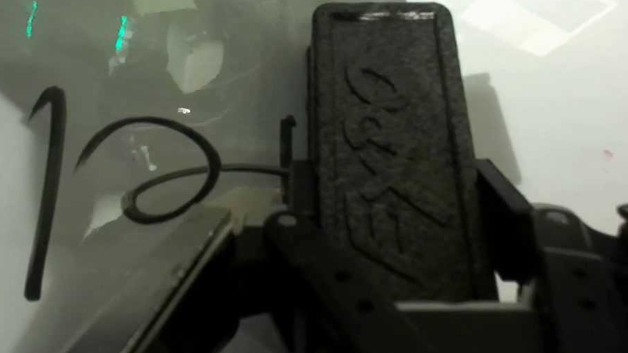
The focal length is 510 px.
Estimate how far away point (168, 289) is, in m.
0.097
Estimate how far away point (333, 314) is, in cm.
8.5
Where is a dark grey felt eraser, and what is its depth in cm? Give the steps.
Location: (390, 138)
Opposite edges: (314, 166), (470, 141)
Size in pixels = √((470 - 314)² + (166 - 141)²) = 158 px
Real size ≈ 5.0 cm
Depth = focal length × real size / size in pixels = 510 × 5.0 / 158 = 16.1 cm
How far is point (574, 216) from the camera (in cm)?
12.6
